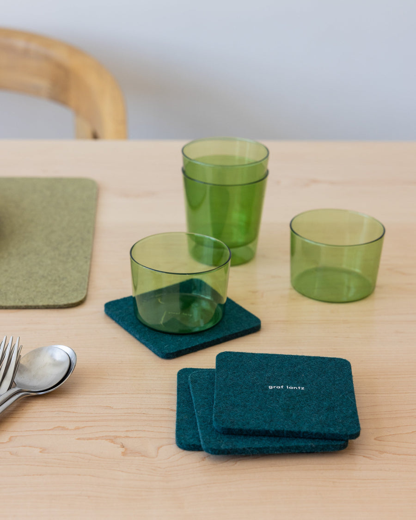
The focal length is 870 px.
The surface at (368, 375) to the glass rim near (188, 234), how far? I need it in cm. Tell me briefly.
approx 20 centimeters
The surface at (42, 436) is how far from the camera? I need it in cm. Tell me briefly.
Depth: 62 centimeters.
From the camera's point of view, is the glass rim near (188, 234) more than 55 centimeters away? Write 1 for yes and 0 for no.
1
